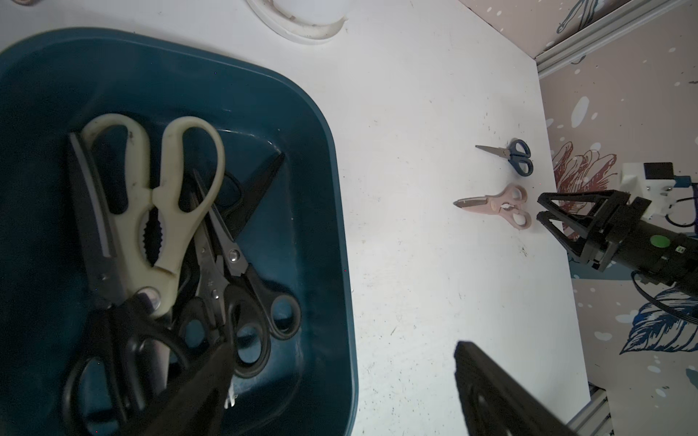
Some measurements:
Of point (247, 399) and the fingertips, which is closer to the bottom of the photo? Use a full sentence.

Point (247, 399) is closer to the bottom edge than the fingertips.

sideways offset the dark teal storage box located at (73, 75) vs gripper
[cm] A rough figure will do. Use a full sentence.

Measured left/right from the fingertips, the dark teal storage box sits 14cm to the left.

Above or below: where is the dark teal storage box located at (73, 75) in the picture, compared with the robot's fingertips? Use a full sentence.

In the picture, the dark teal storage box located at (73, 75) is above the robot's fingertips.

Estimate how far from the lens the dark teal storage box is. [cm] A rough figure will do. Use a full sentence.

The distance between the lens and the dark teal storage box is 12cm.

